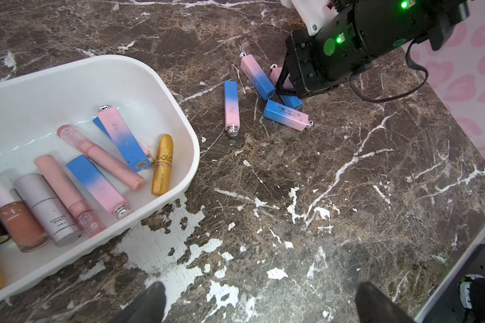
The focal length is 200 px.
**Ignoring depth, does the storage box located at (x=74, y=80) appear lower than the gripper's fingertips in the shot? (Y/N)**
N

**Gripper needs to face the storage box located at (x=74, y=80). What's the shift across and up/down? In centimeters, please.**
19.9 cm to the left / 7.8 cm up

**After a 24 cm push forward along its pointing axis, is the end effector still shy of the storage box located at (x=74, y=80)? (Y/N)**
N

